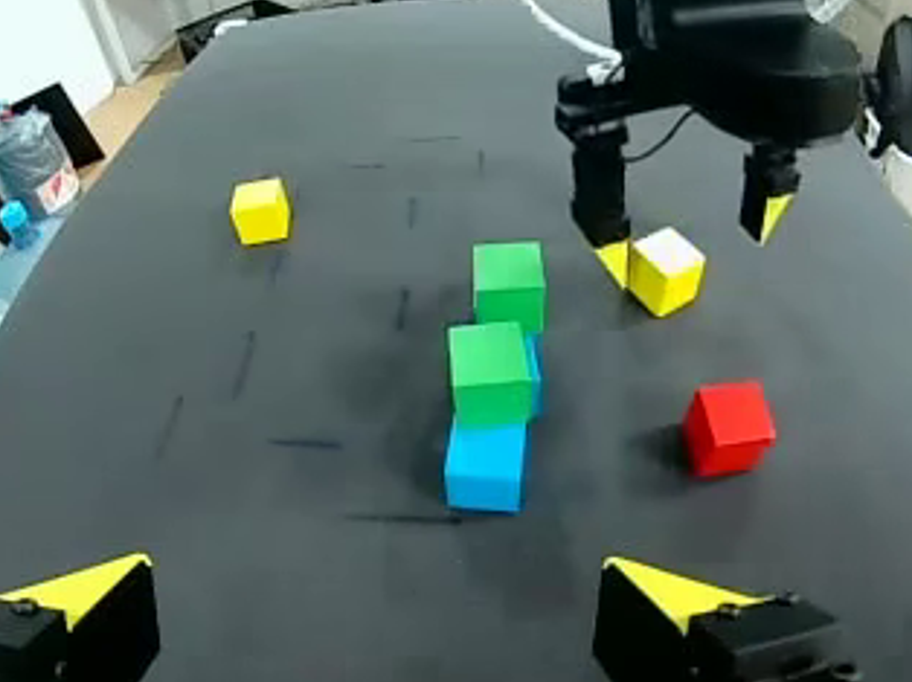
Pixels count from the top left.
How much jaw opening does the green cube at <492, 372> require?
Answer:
Approximately 30 millimeters.
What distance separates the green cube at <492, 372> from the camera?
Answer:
225 millimeters or so.
